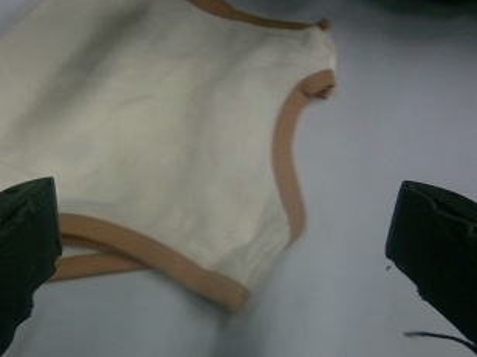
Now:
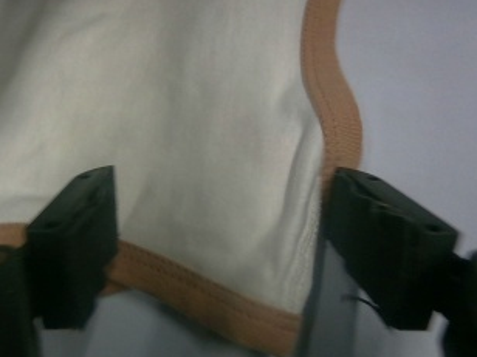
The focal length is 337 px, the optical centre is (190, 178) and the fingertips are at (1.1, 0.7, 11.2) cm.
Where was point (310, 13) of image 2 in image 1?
[280, 121]
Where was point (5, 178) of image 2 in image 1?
[70, 187]
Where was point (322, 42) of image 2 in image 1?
[284, 140]
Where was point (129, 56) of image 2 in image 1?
[161, 125]
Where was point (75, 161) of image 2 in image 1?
[121, 184]
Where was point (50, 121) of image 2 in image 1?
[105, 156]
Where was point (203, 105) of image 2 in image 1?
[210, 165]
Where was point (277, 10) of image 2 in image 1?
[261, 116]
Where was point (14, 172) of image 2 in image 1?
[77, 184]
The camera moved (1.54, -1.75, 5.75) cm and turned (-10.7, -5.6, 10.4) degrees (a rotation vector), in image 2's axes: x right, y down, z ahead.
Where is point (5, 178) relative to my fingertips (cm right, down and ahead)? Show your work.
Match in image 1: (70, 187)
Lens distortion: small
Corrected for the turn = (70, 187) rotated by (10.7, 5.6, -10.4) degrees = (103, 143)
Shift in x = 103 - 5 = 98 px
Pixels from centre = 103 - 190 = -87 px
Depth = (focal length * move right - pixels from centre * move ahead) / shift = (337 * 1.54 - (-87) * 5.75) / 98 = (518.98 - (-500.25)) / 98 = 1019.23 / 98 = 10.4 cm
Right of the camera = (x - centre x) * depth / focal length = (5 - 190) * 10.4 / 337 = -5.7 cm
Down from the camera = (y - centre y) * depth / focal length = (178 - 178) * 10.4 / 337 = 0.0 cm
Offset = (right, down, depth) - fingertips = (-5.7, 0.0, 10.4) - (1.1, 0.7, 11.2) = (-6.8, -0.7, -0.8) cm
Would the fingertips close on that exact spot? no
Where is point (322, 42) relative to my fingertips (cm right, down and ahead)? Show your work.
Match in image 1: (284, 140)
Lens distortion: small, but there's too little parallax to triangulate reliably
Estimated depth ≈ 12.3 cm
Right of the camera = (x - centre x) * depth / focal length = (322 - 190) * 12.3 / 337 = 4.8 cm
Down from the camera = (y - centre y) * depth / focal length = (42 - 178) * 12.3 / 337 = -5.0 cm
Offset = (right, down, depth) - fingertips = (4.8, -5.0, 12.3) - (1.1, 0.7, 11.2) = (3.7, -5.7, 1.1) cm
Would the fingertips close on that exact spot? no
